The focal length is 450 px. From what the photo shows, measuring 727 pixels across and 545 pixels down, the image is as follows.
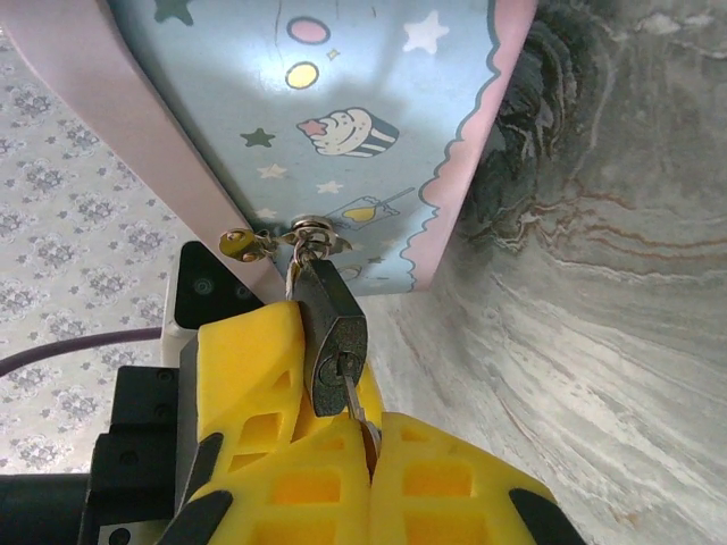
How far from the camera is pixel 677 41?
8.4cm

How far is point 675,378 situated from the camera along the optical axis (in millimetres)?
98

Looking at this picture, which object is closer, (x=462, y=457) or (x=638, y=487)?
(x=462, y=457)

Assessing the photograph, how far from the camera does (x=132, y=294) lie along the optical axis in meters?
0.679

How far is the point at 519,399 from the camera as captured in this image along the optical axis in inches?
6.85

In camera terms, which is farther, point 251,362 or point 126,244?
point 126,244

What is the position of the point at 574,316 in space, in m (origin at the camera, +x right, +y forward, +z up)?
(0.062, 0.130, -0.013)

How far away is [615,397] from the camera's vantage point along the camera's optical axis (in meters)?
0.118

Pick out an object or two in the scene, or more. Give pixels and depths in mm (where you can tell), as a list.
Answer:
- pale blue tin [341, 102]: 87 mm
- padlock [333, 348]: 106 mm
- key [362, 410]
- small hasp ring [309, 233]

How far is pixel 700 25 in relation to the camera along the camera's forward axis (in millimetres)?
79

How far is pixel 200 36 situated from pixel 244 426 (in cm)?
9.1

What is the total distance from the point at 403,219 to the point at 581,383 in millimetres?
72

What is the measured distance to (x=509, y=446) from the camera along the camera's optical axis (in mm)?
190

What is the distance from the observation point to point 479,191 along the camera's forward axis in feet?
0.579

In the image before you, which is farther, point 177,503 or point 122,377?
point 122,377

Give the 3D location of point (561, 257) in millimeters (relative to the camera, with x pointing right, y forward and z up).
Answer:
(59, 132, 5)

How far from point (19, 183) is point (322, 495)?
802mm

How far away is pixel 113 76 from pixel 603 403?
0.457 feet
